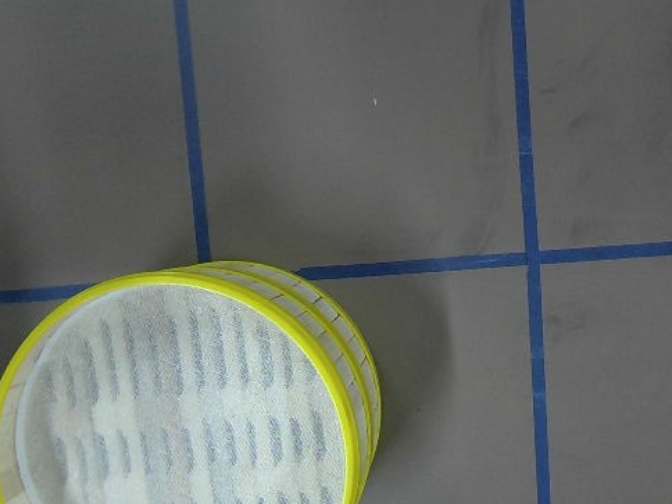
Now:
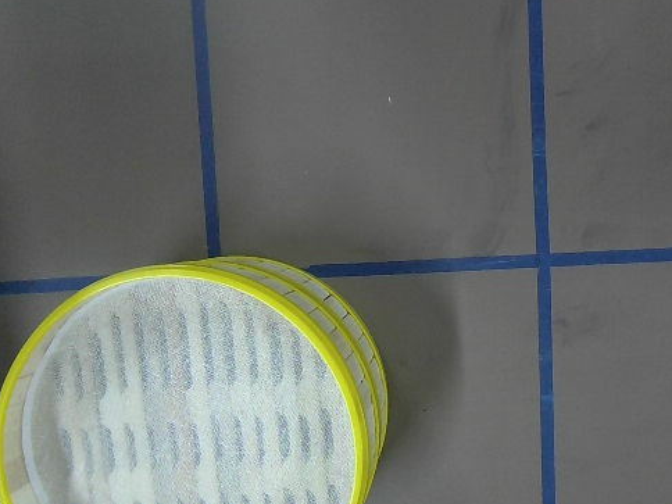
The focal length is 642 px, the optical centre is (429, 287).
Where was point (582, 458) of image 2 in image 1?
[576, 455]
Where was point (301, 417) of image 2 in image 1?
[293, 420]
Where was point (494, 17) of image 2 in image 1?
[478, 16]
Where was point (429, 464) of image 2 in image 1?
[424, 464]
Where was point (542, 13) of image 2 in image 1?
[525, 11]
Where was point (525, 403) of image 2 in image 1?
[518, 401]
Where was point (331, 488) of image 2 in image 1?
[323, 490]
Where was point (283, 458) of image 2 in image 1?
[276, 461]
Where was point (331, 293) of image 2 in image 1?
[321, 296]
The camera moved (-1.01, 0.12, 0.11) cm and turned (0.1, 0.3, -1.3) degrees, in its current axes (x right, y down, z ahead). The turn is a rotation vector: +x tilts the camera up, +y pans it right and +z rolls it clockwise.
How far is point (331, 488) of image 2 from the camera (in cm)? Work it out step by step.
Same point in image 1: (323, 490)
Lens distortion: small
With the camera's turn undone = (323, 490) rotated by (-0.1, -0.3, 1.3) degrees = (315, 489)
Parallax in x = 315 - 331 = -16 px
Pixels from centre = 315 - 429 = -114 px
Depth = (focal length · move right - pixels from centre · move ahead) / parallax = (642 · (-1.01) - (-114) · 0.11) / (-16) = (-648.42 - (-12.54)) / (-16) = -635.88 / (-16) = 39.7 cm
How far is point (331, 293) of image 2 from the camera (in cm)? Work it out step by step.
Same point in image 1: (321, 296)
Lens distortion: small
With the camera's turn undone = (321, 296) rotated by (-0.1, -0.3, 1.3) degrees = (317, 295)
Parallax in x = 317 - 331 = -14 px
Pixels from centre = 317 - 429 = -112 px
Depth = (focal length · move right - pixels from centre · move ahead) / parallax = (642 · (-1.01) - (-112) · 0.11) / (-14) = (-648.42 - (-12.32)) / (-14) = -636.1 / (-14) = 45.4 cm
